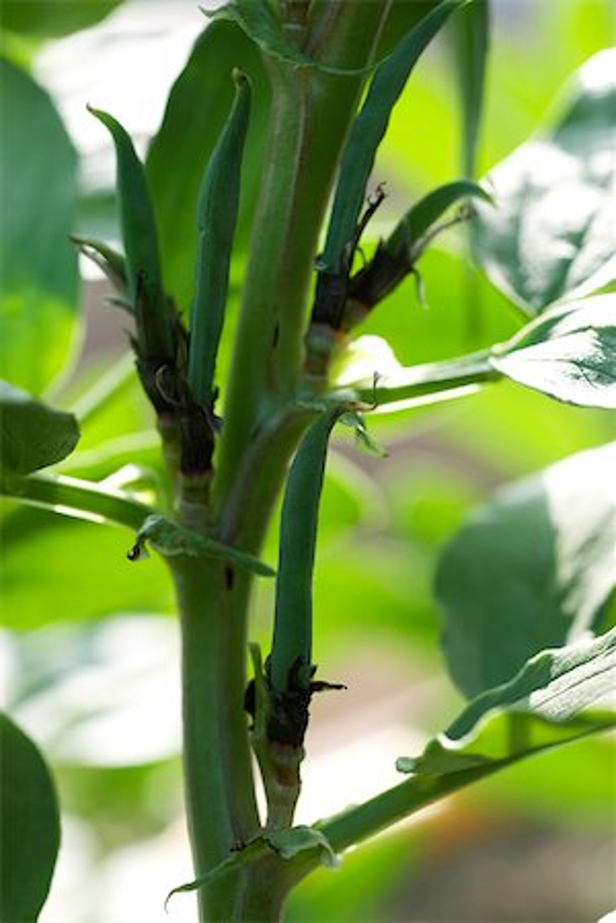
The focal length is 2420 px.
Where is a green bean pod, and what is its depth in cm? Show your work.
Position in the image: (218, 243)
Endpoints: (198, 398), (235, 70)
Span in pixels = √((235 − 198)² + (398 − 70)²) = 330 px
Actual span ≈ 5.9 cm
Distance from the camera = focal length × actual span ÷ span in pixels = 2420 × 5.9 ÷ 330 = 43.3 cm
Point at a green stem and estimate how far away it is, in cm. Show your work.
Position in the image: (395, 805)
Endpoints: (325, 835), (502, 764)
Span in pixels = √((502 − 325)² + (835 − 764)²) = 191 px
Actual span ≈ 3.5 cm
Distance from the camera = focal length × actual span ÷ span in pixels = 2420 × 3.5 ÷ 191 = 44.3 cm
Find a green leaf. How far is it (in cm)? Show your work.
Position in the image: (198, 146)
Endpoints: (171, 294), (231, 23)
Span in pixels = √((231 − 171)² + (294 − 23)²) = 278 px
Actual span ≈ 6.0 cm
Distance from the camera = focal length × actual span ÷ span in pixels = 2420 × 6.0 ÷ 278 = 52.2 cm
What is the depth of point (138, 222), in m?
0.443
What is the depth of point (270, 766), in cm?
43.0
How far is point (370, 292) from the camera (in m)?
0.459
